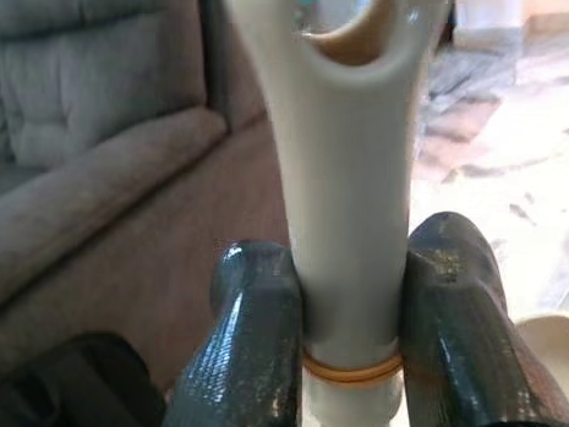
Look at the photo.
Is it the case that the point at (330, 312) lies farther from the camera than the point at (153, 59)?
nope
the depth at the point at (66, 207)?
approximately 82.0 centimetres
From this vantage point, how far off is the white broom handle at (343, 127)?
approximately 6.7 centimetres
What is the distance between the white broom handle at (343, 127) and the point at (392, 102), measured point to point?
approximately 0.7 centimetres
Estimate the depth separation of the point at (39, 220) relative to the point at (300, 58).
approximately 74.7 centimetres
